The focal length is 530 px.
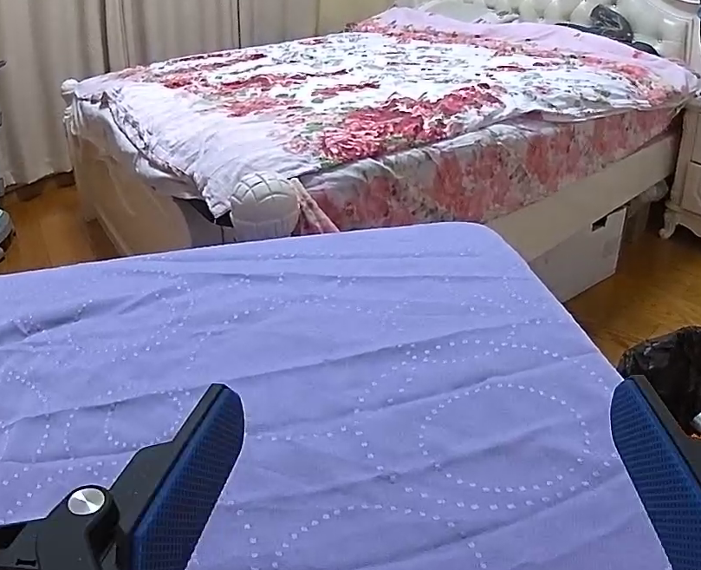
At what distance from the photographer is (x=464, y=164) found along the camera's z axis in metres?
0.924

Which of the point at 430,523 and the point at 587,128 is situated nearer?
the point at 430,523

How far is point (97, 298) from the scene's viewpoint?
1.496ft

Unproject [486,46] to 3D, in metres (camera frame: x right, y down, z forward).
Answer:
(0.500, -0.905, 1.830)

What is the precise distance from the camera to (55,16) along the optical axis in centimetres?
219.5

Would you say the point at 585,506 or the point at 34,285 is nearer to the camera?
the point at 585,506

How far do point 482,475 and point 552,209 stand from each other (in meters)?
1.044

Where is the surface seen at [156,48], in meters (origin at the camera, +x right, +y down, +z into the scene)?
(-1.114, -1.270, 2.602)

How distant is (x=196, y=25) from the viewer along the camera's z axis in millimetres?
2687

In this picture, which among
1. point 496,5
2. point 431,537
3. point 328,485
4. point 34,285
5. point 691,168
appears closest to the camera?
point 431,537

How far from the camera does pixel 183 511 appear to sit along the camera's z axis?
0.277 feet

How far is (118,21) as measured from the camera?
237.7 cm

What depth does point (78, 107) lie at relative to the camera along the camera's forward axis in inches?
67.62

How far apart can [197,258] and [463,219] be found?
61.0 centimetres

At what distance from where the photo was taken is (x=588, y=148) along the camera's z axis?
3.918 feet

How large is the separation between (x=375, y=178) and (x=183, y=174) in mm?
307

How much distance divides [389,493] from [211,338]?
0.194 meters

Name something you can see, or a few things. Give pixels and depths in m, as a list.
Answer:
- tabletop [263, 448]: 0.305 m
- bed [385, 108]: 0.947 m
